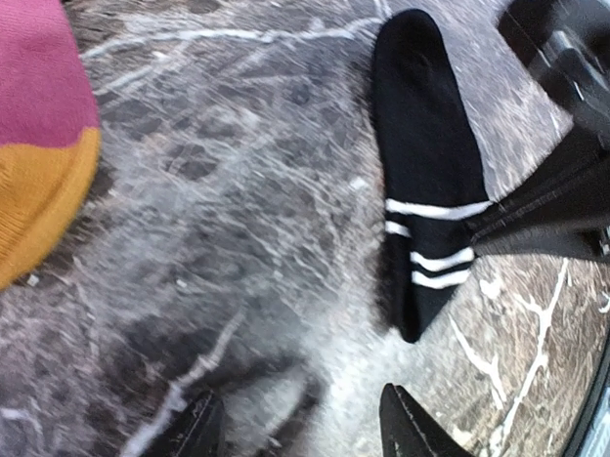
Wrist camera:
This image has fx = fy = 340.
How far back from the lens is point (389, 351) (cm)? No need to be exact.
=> ~13cm.
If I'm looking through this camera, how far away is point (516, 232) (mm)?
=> ~116mm.
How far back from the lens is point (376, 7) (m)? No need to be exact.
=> ~0.18m.
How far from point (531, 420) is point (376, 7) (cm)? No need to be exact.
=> ~28cm.
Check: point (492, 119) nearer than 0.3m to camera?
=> Yes.
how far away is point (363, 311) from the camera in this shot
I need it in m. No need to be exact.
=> ~0.12m.
